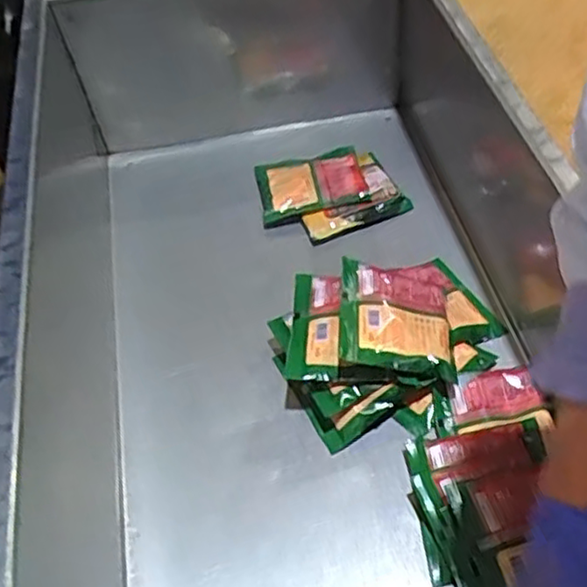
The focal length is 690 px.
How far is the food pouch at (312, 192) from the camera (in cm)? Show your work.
Edges: (260, 198), (364, 176)
Actual size ≈ 15.3 cm
Size in the image = √((364 - 260)² + (198 - 176)²) = 106 px
Depth = focal length · actual size / size in the image = 690 · 15.3 / 106 = 99.6 cm
